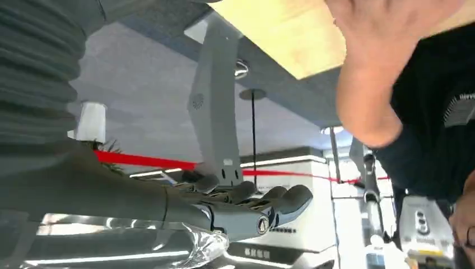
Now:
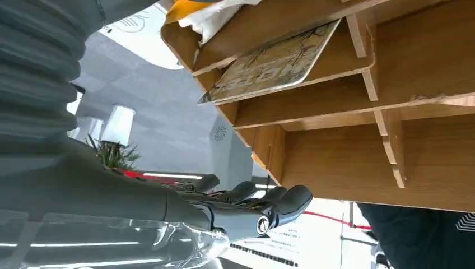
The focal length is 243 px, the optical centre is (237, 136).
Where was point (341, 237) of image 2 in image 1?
[332, 198]
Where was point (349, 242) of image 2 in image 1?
[339, 201]
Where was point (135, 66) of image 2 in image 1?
[97, 53]
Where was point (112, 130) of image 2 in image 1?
[86, 128]
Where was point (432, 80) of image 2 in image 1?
out of view
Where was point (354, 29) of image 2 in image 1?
out of view
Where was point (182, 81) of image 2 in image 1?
[150, 63]
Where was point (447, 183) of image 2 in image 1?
out of view
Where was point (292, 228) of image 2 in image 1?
hidden
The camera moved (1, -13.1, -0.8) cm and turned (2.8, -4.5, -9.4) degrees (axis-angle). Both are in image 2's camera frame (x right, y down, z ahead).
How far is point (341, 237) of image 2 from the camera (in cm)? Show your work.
Same point in image 1: (332, 198)
Lens distortion: small
Corrected for the turn = (332, 198) rotated by (-2.8, 4.5, 9.4) degrees = (343, 230)
Shift in y = 230 - 237 = -7 px, too small to triangulate
Estimated depth ~ 498.3 cm
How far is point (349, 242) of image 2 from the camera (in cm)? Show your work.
Same point in image 1: (339, 201)
Lens distortion: small
Corrected for the turn = (339, 201) rotated by (-2.8, 4.5, 9.4) degrees = (350, 235)
Shift in y = 235 - 242 = -7 px, too small to triangulate
Estimated depth ~ 491.1 cm
